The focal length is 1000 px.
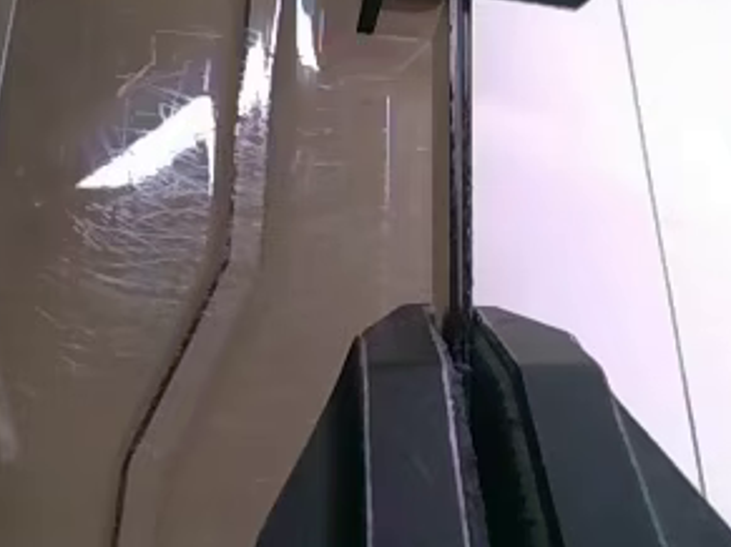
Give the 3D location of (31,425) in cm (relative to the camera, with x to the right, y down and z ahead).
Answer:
(-4.0, 1.8, 11.5)

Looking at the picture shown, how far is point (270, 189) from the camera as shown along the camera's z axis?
133mm

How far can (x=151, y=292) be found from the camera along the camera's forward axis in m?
0.125

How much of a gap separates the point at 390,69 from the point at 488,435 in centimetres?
7.5

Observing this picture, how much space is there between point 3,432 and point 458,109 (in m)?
0.066

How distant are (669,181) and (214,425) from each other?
21.6cm

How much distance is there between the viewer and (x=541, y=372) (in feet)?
0.254

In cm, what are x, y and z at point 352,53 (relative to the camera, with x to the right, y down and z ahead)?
(-0.2, -3.1, 13.9)

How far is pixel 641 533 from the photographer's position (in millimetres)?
65

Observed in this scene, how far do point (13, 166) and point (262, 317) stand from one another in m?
0.038

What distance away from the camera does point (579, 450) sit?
0.230ft

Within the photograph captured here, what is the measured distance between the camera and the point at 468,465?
0.070m

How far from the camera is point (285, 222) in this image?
5.18 inches

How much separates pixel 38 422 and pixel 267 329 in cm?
3.0

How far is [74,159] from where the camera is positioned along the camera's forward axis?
0.129 meters

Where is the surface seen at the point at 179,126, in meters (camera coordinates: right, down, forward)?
(-0.025, -0.020, 0.134)

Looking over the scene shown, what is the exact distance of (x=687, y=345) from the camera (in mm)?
284
